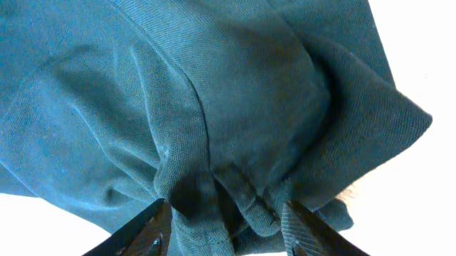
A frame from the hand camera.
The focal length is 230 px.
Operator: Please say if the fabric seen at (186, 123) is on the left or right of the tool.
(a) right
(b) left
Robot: (b)
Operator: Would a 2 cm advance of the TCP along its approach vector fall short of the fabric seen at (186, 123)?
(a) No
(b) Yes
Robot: (b)
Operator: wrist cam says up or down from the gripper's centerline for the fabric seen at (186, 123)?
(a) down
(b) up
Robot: (b)
